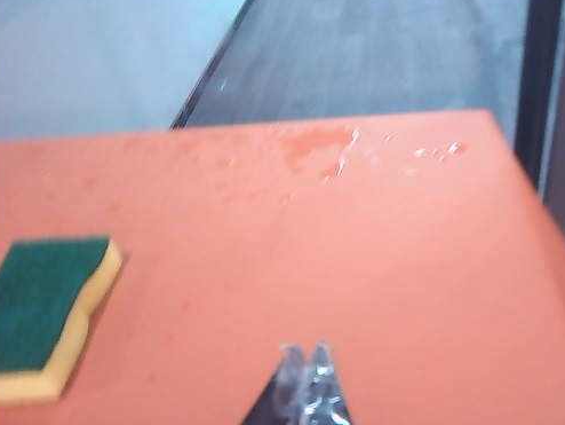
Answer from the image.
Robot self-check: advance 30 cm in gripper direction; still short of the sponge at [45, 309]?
no

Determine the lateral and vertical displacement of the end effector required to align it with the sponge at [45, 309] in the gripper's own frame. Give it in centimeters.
left: 18.4 cm / down: 16.6 cm

